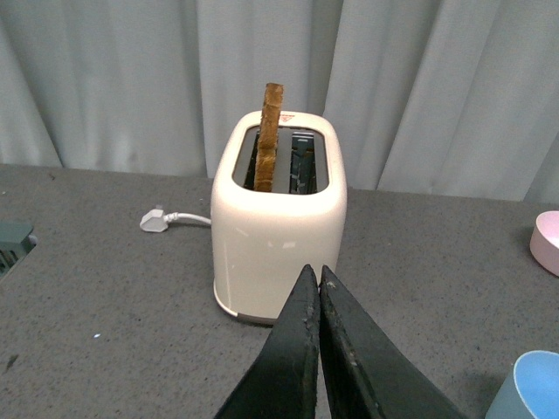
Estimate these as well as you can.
does the spot at pixel [386, 86] sit further than 20 cm away from the lens
Answer:
Yes.
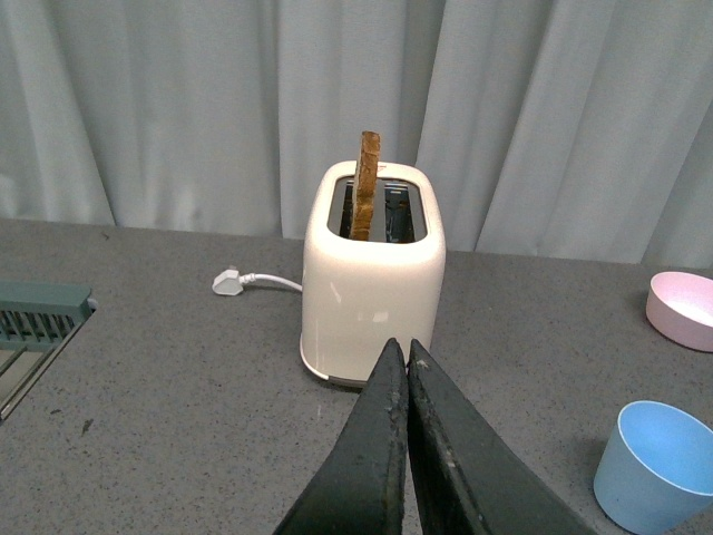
does the spot at pixel [68, 178] sit further than 30 cm away from the lens
Answer:
Yes.
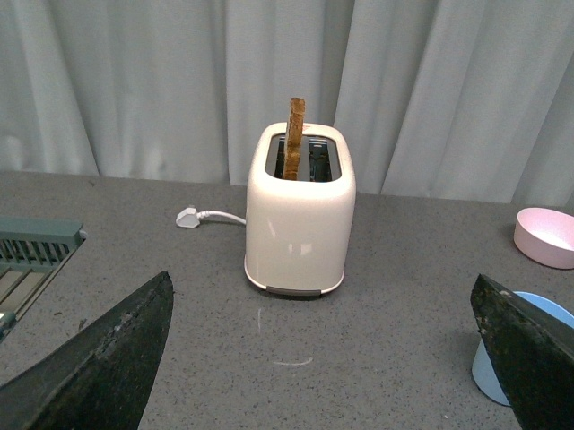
does the spot at pixel [569, 141] sit further than 100 cm away from the lens
Answer:
No.
